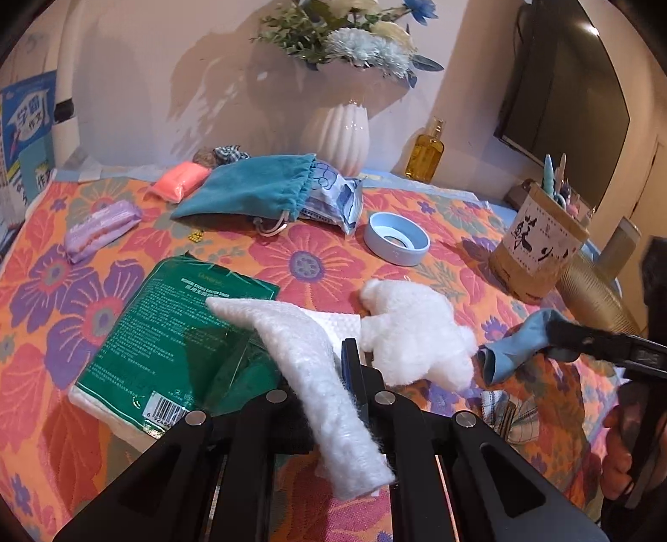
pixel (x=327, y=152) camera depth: 11.5 inches.
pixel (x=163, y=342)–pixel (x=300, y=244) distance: 5.7 inches.
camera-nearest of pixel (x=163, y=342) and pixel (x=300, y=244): Pixel (x=163, y=342).
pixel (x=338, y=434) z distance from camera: 2.6 inches.
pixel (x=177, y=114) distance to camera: 11.4 inches.
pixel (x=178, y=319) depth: 5.2 inches.
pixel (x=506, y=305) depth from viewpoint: 9.4 inches.
